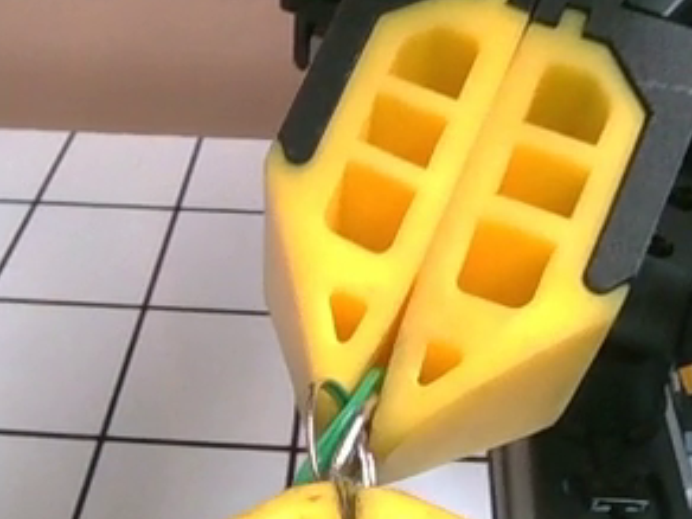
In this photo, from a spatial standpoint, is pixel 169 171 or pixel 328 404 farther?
pixel 169 171

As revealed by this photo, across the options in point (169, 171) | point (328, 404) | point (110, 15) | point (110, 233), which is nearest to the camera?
point (328, 404)

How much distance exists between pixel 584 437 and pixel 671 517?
5.4cm

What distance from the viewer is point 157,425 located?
0.497 metres

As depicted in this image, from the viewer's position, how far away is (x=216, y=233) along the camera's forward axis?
24.47 inches

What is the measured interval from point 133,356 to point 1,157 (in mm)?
243

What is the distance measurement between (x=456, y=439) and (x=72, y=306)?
475mm

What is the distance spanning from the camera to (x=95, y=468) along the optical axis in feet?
1.558

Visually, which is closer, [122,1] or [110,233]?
[110,233]

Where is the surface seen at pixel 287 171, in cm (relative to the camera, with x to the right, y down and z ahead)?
(-0.8, -1.2, 12.6)

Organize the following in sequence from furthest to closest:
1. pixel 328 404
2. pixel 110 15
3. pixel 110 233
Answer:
1. pixel 110 15
2. pixel 110 233
3. pixel 328 404

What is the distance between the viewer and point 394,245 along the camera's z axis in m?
0.122

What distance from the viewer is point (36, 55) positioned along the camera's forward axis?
2.462 feet

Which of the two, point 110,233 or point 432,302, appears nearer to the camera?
point 432,302

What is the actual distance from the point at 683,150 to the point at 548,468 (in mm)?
364

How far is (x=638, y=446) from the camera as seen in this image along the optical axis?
0.470m

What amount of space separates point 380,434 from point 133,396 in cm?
41.6

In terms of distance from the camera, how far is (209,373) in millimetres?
527

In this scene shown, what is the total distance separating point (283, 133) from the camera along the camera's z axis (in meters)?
0.128

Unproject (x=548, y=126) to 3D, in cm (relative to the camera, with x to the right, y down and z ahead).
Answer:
(2.9, -1.9, 13.4)

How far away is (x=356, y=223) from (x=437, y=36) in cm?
2.9

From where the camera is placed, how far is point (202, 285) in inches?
22.88

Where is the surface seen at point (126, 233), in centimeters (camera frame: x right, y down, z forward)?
(-14.6, -1.8, 62.0)
